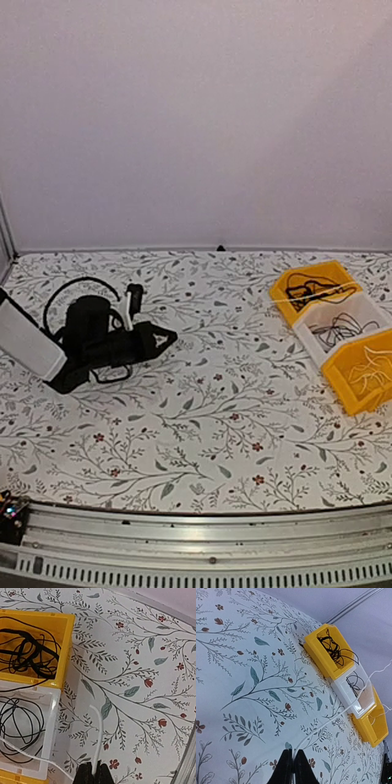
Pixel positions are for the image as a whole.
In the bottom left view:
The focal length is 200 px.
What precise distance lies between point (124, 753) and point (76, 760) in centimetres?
7.6

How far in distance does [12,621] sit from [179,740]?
0.348 m

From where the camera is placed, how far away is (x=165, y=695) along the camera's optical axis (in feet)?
1.134

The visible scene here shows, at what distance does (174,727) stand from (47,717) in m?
0.214

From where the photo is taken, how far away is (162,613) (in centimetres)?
40.0

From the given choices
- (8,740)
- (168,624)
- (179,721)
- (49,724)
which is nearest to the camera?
(49,724)

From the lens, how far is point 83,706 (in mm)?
337

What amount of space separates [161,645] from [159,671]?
5.5 centimetres

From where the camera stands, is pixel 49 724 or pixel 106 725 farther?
pixel 106 725

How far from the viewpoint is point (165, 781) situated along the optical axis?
0.301m

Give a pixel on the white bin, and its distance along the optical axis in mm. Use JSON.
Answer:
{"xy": [51, 722], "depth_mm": 250}

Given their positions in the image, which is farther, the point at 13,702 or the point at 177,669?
the point at 177,669

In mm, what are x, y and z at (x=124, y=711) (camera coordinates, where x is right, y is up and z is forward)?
(45, -42, 336)

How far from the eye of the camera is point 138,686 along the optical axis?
350mm

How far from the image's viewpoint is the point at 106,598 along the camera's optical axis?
0.408 meters

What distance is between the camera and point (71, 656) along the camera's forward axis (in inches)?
14.31

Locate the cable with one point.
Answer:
[100,731]

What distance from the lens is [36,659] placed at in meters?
0.351

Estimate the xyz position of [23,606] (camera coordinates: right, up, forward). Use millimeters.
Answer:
(-162, 169, 397)
